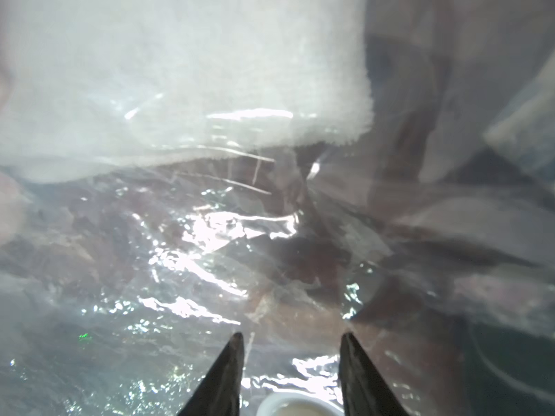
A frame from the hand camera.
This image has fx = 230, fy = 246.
1. Does the surface at 396,251 sit beyond the 0.18 m mark from the camera?
No
2. Tell me if the surface at 351,275 is beyond 0.2 m from the camera.
No
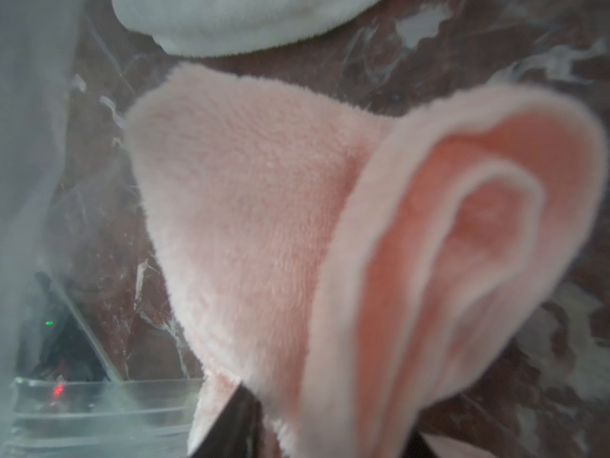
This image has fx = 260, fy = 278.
3. Does the surface at 272,16 sit beyond the 0.2 m mark from the camera?
No
4. Tell me if the surface at 474,425 is beyond 0.2 m from the camera.
No
